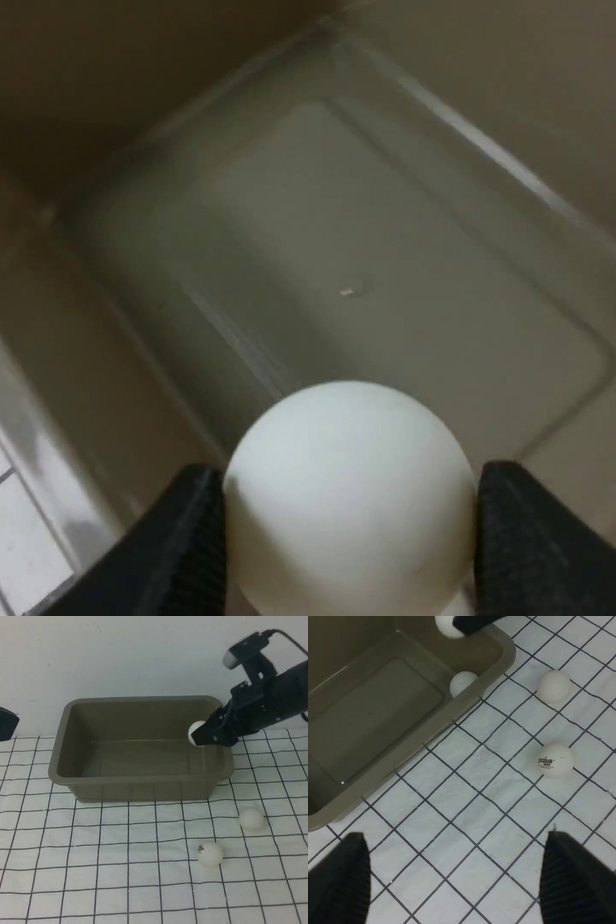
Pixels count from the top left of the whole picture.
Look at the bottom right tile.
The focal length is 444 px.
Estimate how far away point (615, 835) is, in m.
0.469
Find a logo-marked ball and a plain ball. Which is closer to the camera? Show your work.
Logo-marked ball: pixel (554, 758), depth: about 47.4 cm
Plain ball: pixel (553, 686), depth: about 54.3 cm
Comparison: 47.4 < 54.3
Answer: logo-marked ball
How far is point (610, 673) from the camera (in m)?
0.569
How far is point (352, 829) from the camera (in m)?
0.490
